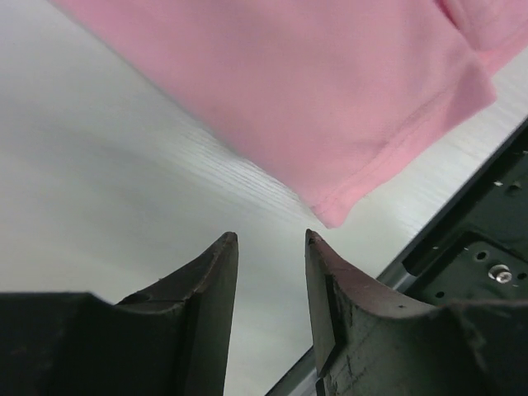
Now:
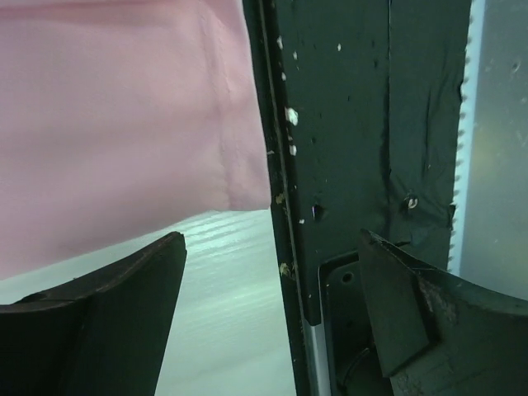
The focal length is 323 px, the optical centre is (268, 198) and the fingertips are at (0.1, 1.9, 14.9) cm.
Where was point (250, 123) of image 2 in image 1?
out of view
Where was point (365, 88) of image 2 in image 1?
out of view
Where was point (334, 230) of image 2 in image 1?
[507, 212]
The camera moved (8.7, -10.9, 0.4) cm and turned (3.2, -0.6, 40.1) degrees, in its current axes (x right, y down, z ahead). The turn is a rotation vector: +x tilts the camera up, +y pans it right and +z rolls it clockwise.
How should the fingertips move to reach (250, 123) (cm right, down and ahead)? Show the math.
In image 1: out of view, so can't triangulate
Depth by eye ≈ 16.6 cm
Right of the camera = (x − centre x) × depth / focal length = (250 − 268) × 16.6 / 323 = -0.9 cm
Down from the camera = (y − centre y) × depth / focal length = (123 − 198) × 16.6 / 323 = -3.9 cm
From the fingertips = (right, down, depth) − fingertips = (-0.9, -3.9, 16.6) − (0.1, 1.9, 14.9) = (-1.0, -5.8, 1.7) cm
Would the fingertips close on that exact spot? no
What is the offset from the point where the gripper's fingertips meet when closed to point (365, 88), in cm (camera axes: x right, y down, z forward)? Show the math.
In image 1: out of view, so can't triangulate
Depth by eye ≈ 17.8 cm
Right of the camera = (x − centre x) × depth / focal length = (365 − 268) × 17.8 / 323 = 5.3 cm
Down from the camera = (y − centre y) × depth / focal length = (88 − 198) × 17.8 / 323 = -6.1 cm
From the fingertips = (right, down, depth) − fingertips = (5.3, -6.1, 17.8) − (0.1, 1.9, 14.9) = (5.2, -8.0, 2.9) cm
Would the fingertips close on that exact spot? no
